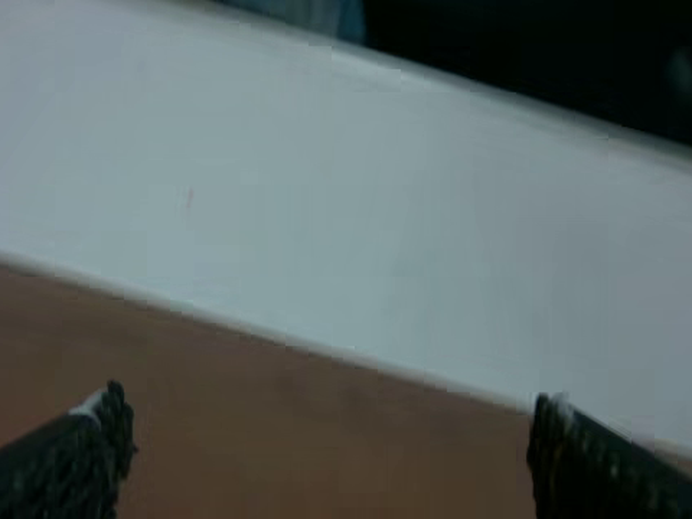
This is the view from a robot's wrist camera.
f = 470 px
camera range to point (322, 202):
58cm.
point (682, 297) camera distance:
61cm.
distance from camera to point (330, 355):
63cm.
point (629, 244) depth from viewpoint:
59cm.
